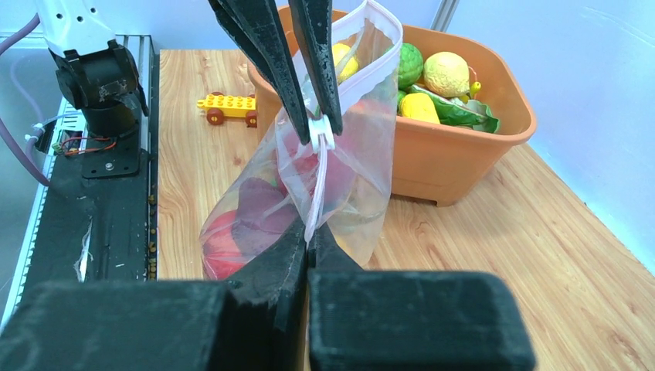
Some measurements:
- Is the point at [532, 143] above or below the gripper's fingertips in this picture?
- above
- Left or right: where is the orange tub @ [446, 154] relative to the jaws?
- right
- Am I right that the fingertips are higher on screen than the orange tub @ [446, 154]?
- no
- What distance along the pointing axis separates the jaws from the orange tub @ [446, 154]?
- 21.5 centimeters
